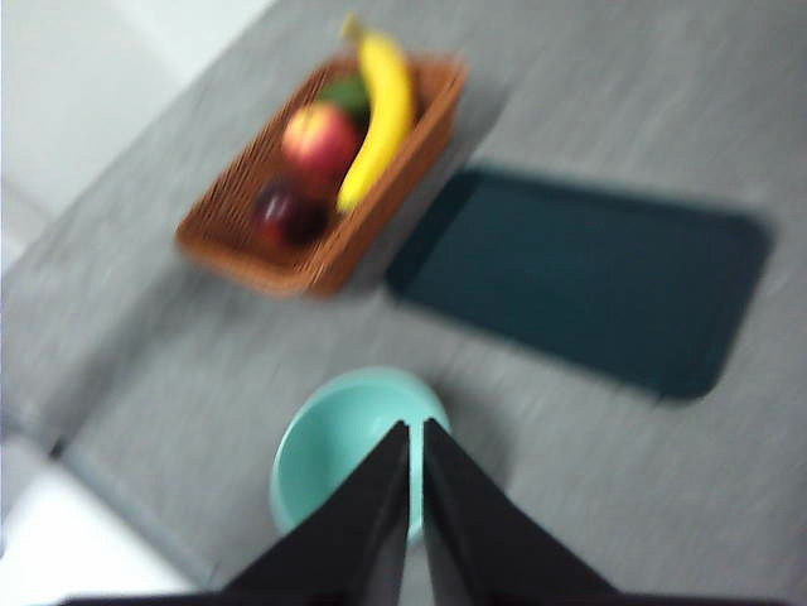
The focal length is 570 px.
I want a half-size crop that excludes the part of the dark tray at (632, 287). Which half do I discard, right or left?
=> right
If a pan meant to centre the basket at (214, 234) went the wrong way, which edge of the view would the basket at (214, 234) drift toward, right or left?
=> left
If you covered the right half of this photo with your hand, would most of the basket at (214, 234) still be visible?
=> yes
